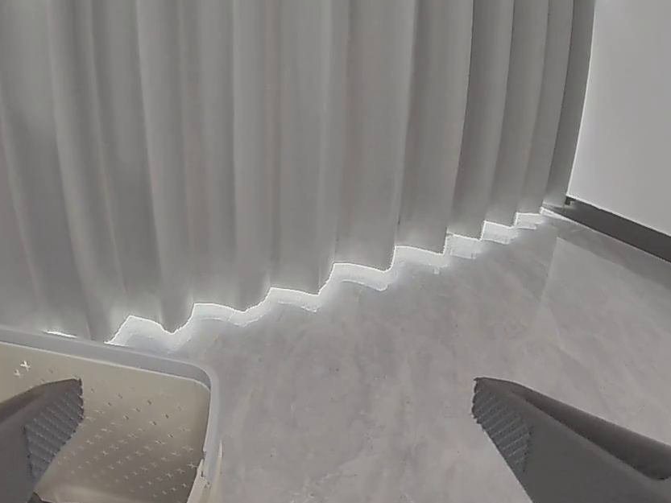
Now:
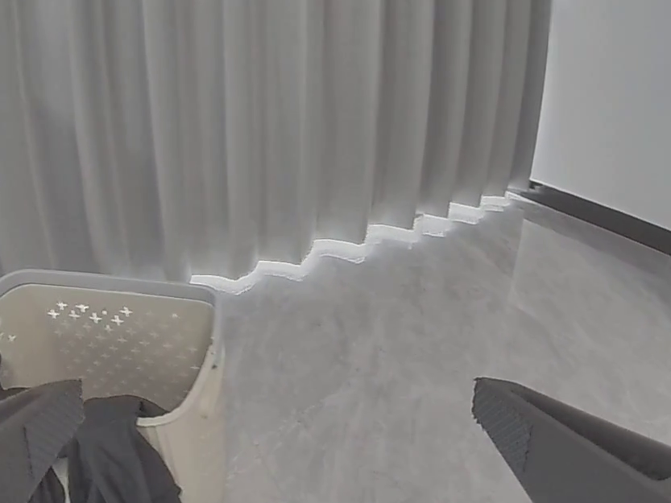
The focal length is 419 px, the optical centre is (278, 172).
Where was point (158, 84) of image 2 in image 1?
[154, 88]
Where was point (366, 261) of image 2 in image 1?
[391, 289]
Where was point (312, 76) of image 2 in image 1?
[336, 81]
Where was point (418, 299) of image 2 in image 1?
[450, 338]
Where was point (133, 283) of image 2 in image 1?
[110, 349]
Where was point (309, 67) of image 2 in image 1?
[333, 70]
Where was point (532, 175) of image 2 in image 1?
[568, 190]
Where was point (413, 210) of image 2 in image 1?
[443, 230]
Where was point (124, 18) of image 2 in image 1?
[115, 10]
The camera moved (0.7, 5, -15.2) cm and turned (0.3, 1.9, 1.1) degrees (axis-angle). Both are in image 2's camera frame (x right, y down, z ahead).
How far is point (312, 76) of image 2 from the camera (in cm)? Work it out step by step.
In image 1: (336, 81)
Lens distortion: small
Corrected for the turn = (336, 81) rotated by (-0.3, -1.9, -1.1) degrees = (320, 83)
Parallax in x = 320 − 312 = 8 px, too small to triangulate
Depth by eye ≈ 110.4 cm
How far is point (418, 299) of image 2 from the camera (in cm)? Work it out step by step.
In image 1: (450, 338)
Lens distortion: too large to triangulate
Depth by eye ≈ 110.7 cm
